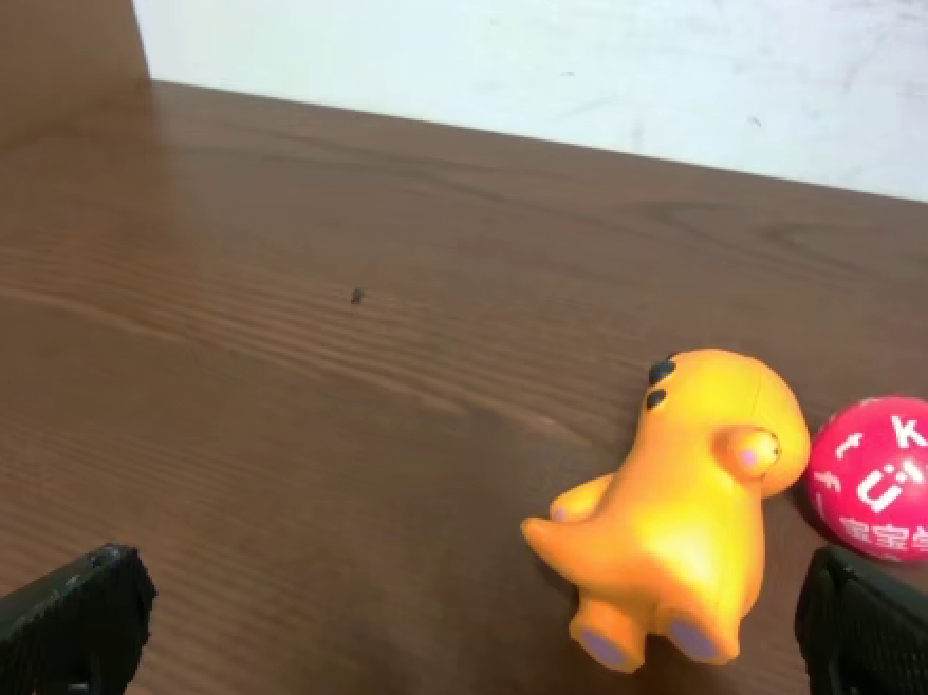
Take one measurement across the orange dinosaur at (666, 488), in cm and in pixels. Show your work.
Actual span ≈ 12.9 cm
Edges: (604, 663), (715, 351)
Span in pixels = √((715 − 604)² + (663 − 351)²) = 331 px
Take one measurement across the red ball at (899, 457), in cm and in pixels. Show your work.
Actual span ≈ 6.1 cm
Edges: (899, 398), (899, 560)
Span in pixels = 560 − 398 = 162 px
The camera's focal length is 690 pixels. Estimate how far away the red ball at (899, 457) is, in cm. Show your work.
Depth = focal length × actual span / span in pixels = 690 × 6.1 / 162 = 26.0 cm
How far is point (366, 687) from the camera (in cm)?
23.2
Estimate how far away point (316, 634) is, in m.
0.245
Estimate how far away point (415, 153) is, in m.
0.575
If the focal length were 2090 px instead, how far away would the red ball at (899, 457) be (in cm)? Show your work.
Depth = focal length × actual span / span in pixels = 2090 × 6.1 / 162 = 78.7 cm
